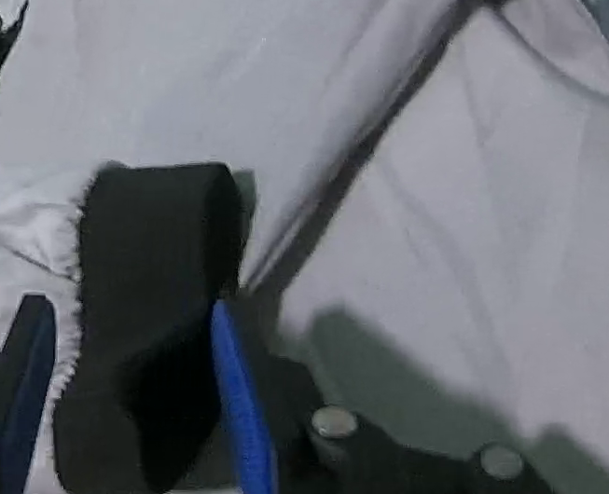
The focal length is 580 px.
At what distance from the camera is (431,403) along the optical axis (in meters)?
0.124

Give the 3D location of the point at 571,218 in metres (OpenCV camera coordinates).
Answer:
(0.058, -0.004, 0.114)

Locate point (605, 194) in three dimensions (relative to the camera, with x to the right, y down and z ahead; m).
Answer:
(0.066, -0.008, 0.111)

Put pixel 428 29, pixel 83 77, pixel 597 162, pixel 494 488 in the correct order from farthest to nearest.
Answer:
1. pixel 83 77
2. pixel 428 29
3. pixel 597 162
4. pixel 494 488

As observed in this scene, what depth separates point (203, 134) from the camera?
16.3 cm

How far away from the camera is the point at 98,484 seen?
124 mm

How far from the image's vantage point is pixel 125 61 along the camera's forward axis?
0.642ft

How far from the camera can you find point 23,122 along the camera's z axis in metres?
0.221

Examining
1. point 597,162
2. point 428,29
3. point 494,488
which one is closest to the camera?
point 494,488

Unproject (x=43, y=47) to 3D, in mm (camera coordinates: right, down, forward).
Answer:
(-111, -87, 219)

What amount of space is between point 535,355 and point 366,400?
0.137 ft

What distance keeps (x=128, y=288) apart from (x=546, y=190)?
10.0 cm

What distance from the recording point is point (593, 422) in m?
0.101

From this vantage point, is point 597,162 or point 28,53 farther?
point 28,53

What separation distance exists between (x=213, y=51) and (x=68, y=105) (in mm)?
78

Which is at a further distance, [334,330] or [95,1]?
[95,1]

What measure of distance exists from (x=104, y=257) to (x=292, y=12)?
3.31 inches

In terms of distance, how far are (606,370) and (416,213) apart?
0.197 ft

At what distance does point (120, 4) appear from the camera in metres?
0.204

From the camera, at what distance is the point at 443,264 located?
13.1cm

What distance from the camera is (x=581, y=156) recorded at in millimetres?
116

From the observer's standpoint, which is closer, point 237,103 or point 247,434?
point 247,434
